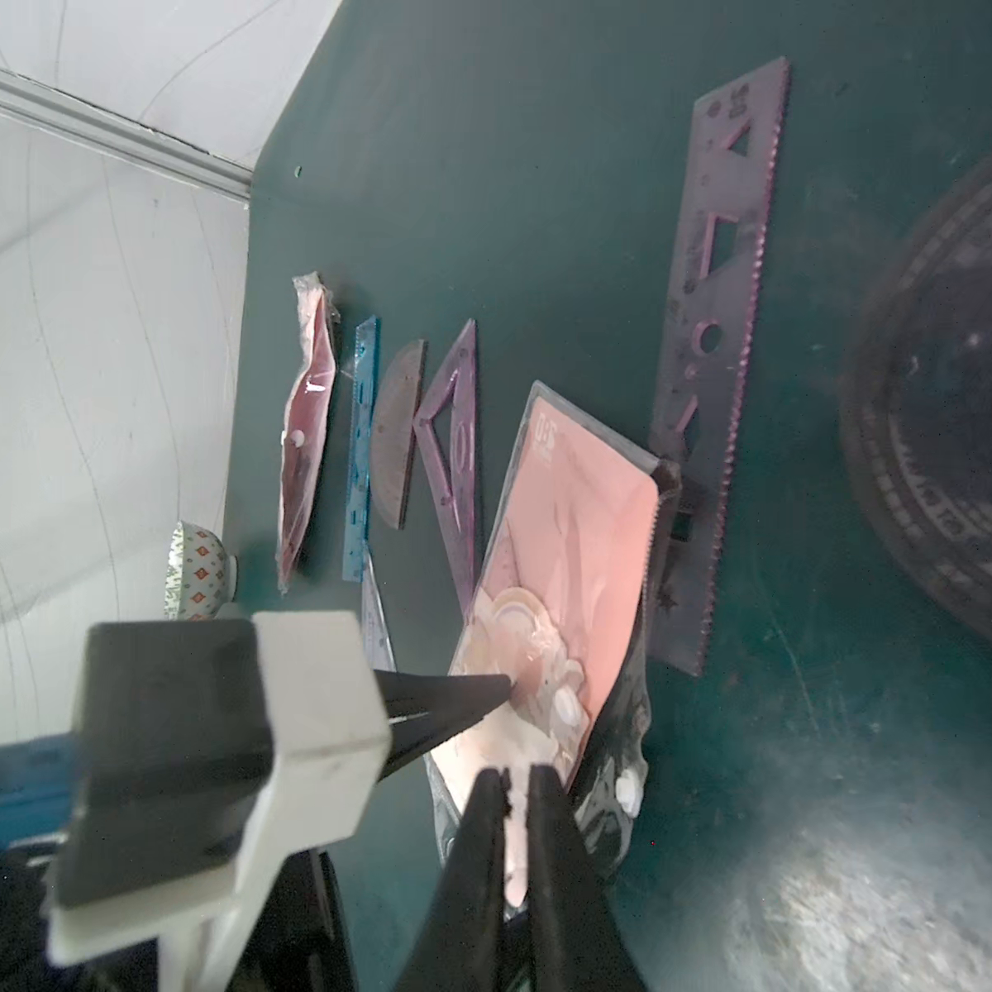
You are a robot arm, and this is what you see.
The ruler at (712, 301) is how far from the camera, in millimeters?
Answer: 166 millimeters
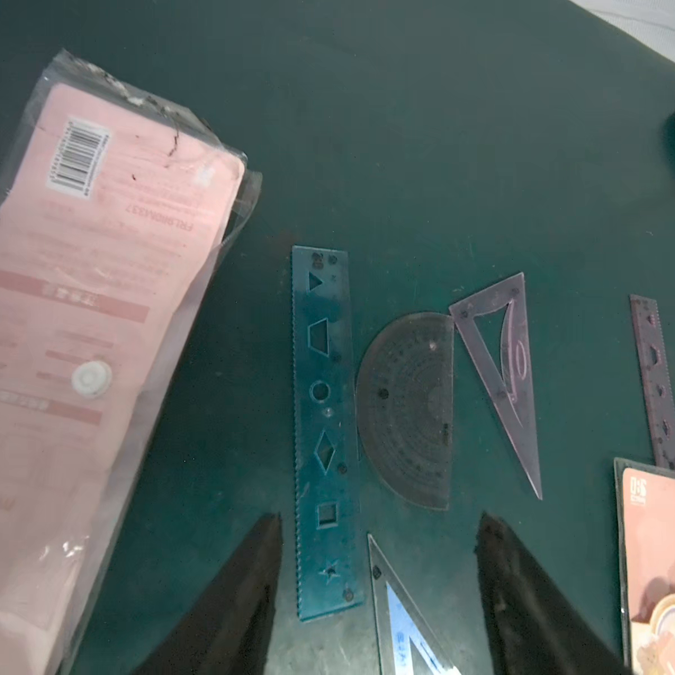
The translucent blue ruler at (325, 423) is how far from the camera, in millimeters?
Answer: 178 millimeters
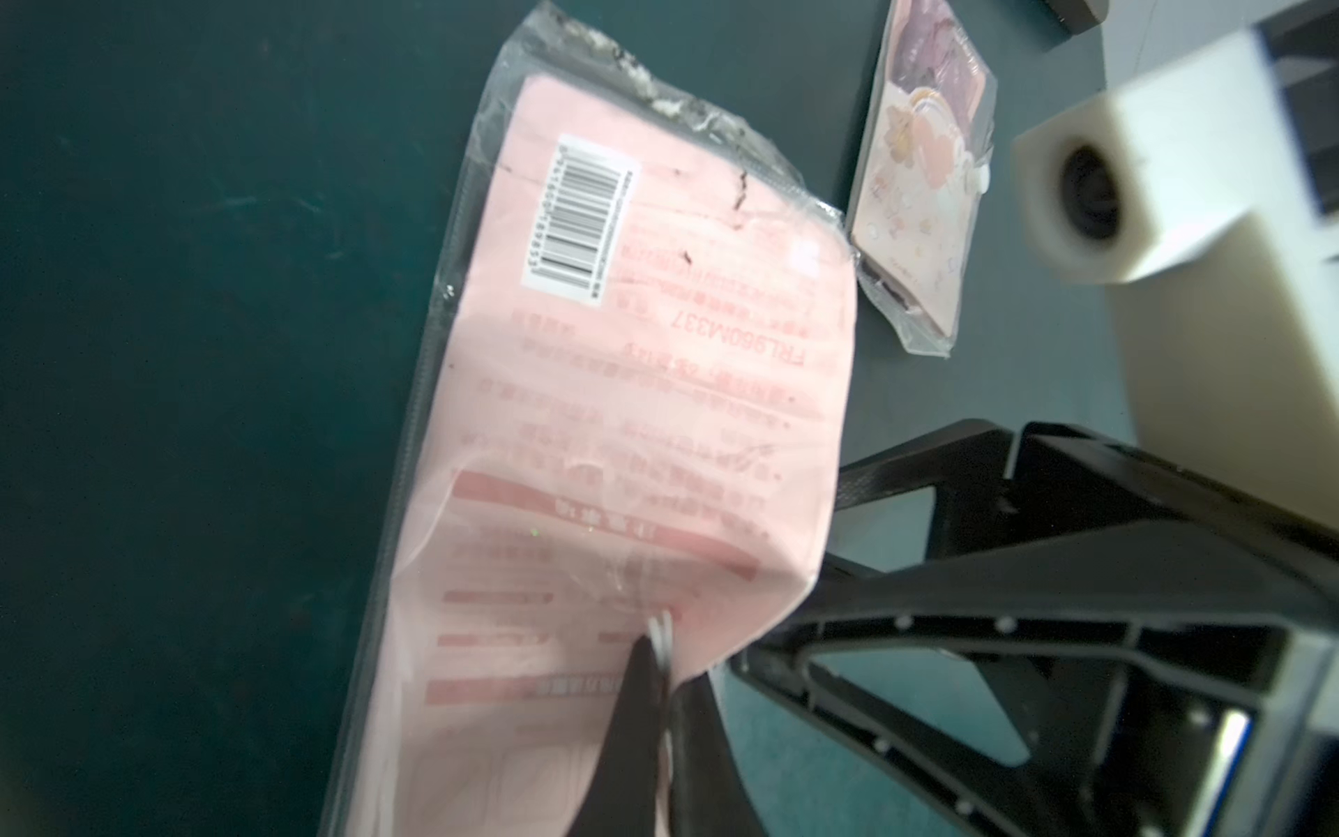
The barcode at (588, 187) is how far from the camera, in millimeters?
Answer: 88 millimeters
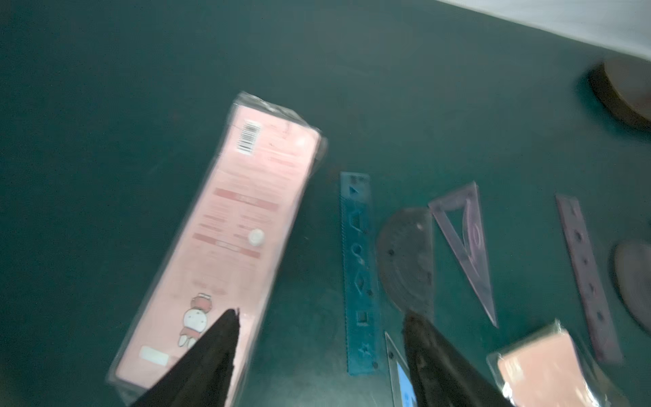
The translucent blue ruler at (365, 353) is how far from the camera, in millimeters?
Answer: 178 millimeters
